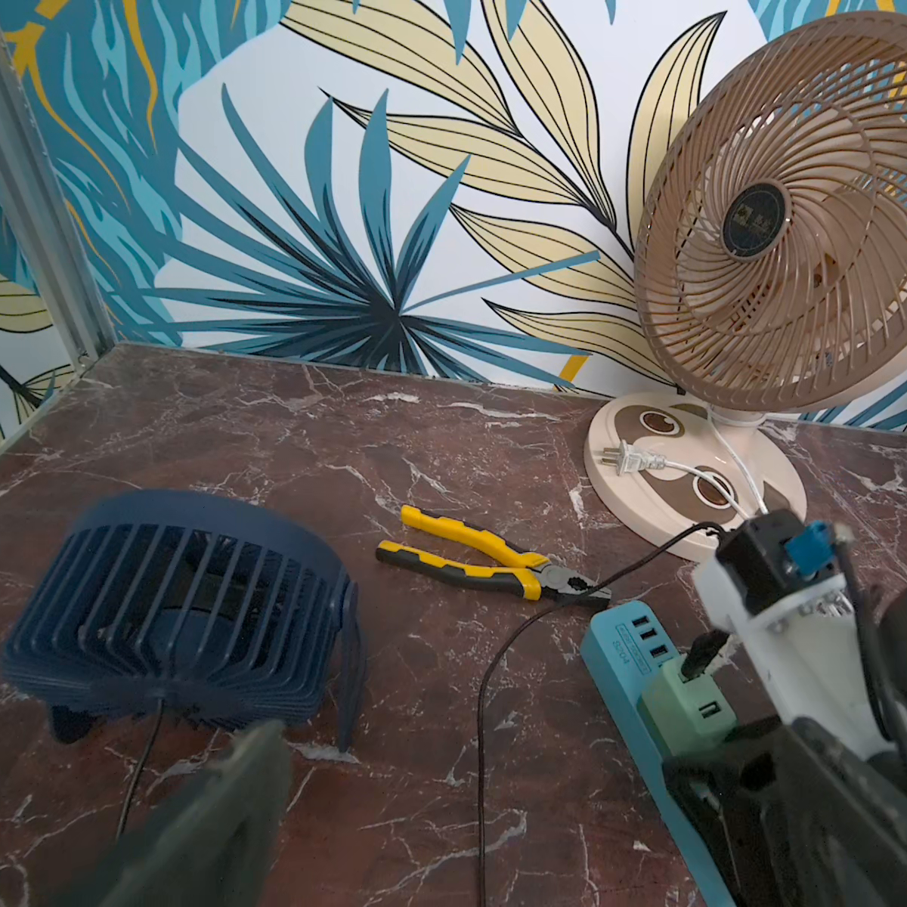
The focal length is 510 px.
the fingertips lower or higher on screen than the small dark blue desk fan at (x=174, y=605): lower
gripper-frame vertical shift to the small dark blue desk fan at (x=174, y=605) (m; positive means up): -0.057
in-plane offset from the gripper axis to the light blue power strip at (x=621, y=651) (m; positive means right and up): 0.060, -0.171
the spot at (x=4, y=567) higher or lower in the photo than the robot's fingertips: higher
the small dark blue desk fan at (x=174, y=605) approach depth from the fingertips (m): 0.095
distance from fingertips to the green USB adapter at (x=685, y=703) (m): 0.200
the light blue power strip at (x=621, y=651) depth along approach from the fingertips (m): 0.178
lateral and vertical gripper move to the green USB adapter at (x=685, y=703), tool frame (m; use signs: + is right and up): 0.081, -0.140
